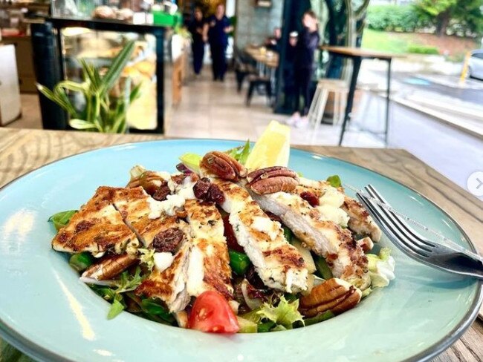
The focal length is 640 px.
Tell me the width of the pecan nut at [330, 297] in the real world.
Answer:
around 18 mm
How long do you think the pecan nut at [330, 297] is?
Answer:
around 33 mm
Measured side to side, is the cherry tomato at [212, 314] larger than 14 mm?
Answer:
yes
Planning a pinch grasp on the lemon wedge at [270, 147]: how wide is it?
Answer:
around 27 mm
